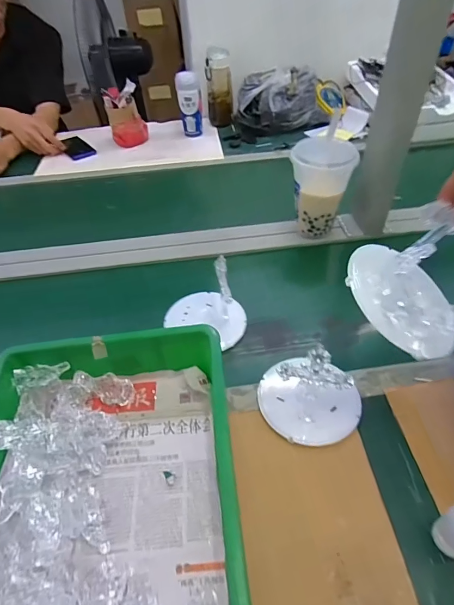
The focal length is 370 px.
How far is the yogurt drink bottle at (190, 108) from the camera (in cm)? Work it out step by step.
Edges: (185, 70), (197, 137)
Physical size ~ 19.7 cm
Apparent size = sqrt((197 - 185)**2 + (137 - 70)**2) = 68 px
Depth = focal length * physical size / apparent size = 370 * 19.7 / 68 = 107.2 cm
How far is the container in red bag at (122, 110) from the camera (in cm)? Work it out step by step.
Edges: (114, 87), (132, 148)
Physical size ~ 17.7 cm
Apparent size = sqrt((132 - 114)**2 + (148 - 87)**2) = 64 px
Depth = focal length * physical size / apparent size = 370 * 17.7 / 64 = 102.3 cm
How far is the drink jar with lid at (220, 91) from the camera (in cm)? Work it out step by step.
Edges: (215, 47), (222, 127)
Physical size ~ 24.2 cm
Apparent size = sqrt((222 - 215)**2 + (127 - 47)**2) = 80 px
Depth = focal length * physical size / apparent size = 370 * 24.2 / 80 = 111.9 cm
